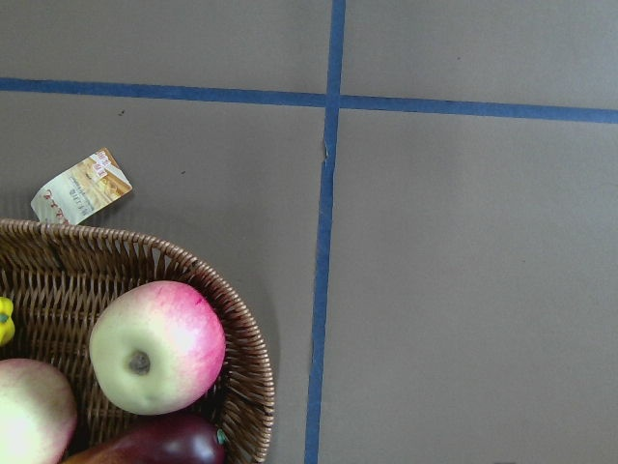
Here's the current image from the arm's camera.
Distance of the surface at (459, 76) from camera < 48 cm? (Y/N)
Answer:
Y.
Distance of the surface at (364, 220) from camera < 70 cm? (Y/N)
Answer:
Y.
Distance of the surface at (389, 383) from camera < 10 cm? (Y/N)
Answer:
N.
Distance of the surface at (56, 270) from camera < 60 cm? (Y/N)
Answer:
Y.
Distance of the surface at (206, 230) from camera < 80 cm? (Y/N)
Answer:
Y.
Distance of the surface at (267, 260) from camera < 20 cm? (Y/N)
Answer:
N.
